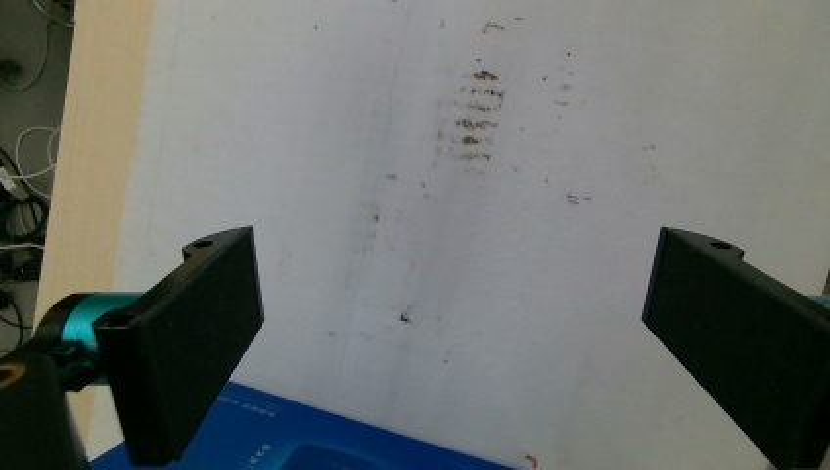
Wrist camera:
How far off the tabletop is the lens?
It's 30.3 centimeters up.

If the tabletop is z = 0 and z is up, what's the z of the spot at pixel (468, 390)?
Its height is 0.0 centimeters.

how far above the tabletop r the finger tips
The tips are 19.0 centimeters up.

